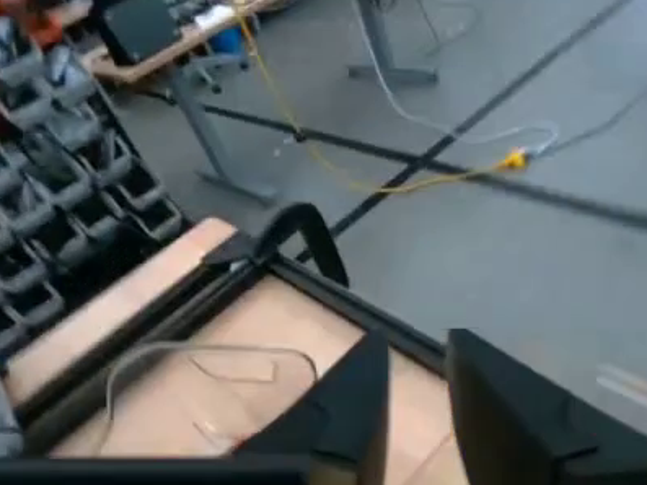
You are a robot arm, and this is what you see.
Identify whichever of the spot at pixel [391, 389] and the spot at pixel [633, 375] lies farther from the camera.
the spot at pixel [633, 375]
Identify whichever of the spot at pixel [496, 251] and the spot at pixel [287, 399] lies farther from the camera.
the spot at pixel [496, 251]
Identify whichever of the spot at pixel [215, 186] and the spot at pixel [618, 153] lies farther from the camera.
the spot at pixel [215, 186]
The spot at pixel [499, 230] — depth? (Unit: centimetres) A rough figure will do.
183 cm
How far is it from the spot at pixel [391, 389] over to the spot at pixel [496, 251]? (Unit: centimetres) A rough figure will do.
144 cm
